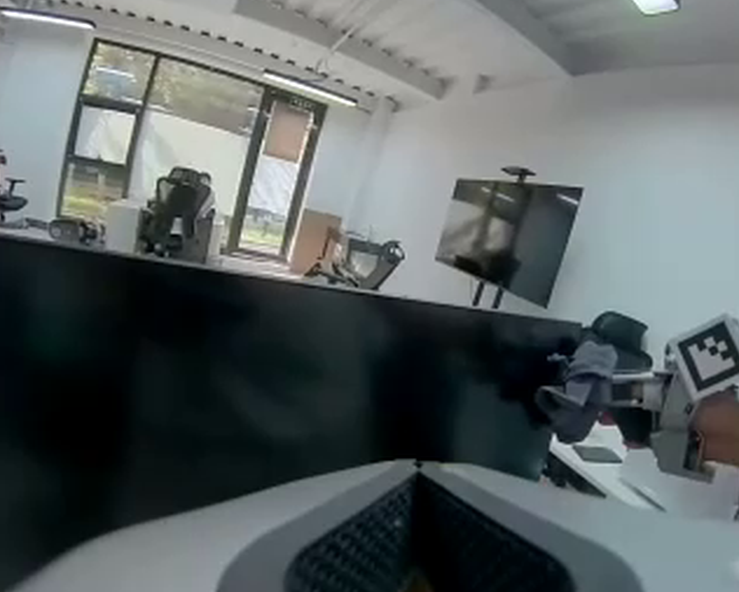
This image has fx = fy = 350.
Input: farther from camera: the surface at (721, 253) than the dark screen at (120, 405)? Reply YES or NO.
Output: YES.
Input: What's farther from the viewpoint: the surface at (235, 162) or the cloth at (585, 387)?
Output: Comparing the surface at (235, 162) with the cloth at (585, 387), the object at greater depth is the surface at (235, 162).
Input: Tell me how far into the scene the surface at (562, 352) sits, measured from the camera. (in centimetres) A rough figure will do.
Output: In this image, the depth of the surface at (562, 352) is roughly 35 cm.
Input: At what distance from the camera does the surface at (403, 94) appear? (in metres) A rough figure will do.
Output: From the viewpoint of this photo, the surface at (403, 94) is 4.33 m away.
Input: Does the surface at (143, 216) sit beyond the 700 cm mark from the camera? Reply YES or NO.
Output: NO.
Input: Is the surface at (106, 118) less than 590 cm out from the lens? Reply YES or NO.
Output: YES.
